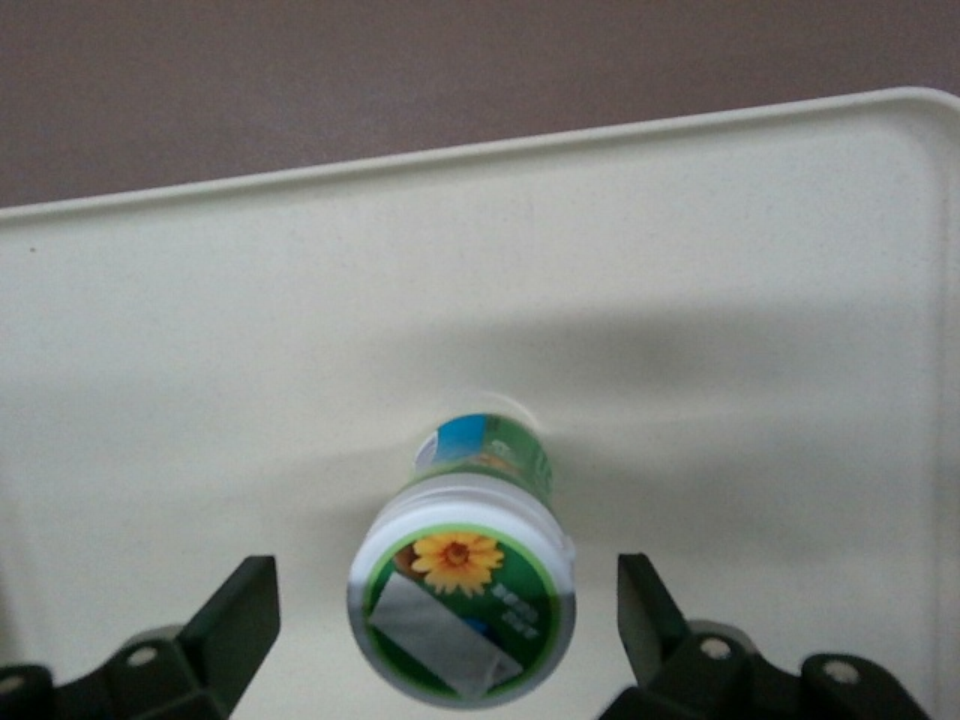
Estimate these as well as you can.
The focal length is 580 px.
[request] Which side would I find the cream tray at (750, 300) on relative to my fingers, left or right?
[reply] right
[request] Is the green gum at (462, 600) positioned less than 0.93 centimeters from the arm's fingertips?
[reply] no
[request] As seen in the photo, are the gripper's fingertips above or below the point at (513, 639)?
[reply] above
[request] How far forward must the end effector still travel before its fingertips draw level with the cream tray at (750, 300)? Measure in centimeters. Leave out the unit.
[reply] 5.6
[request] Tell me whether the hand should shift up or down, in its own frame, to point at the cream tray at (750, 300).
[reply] up
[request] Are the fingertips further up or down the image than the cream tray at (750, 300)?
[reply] down
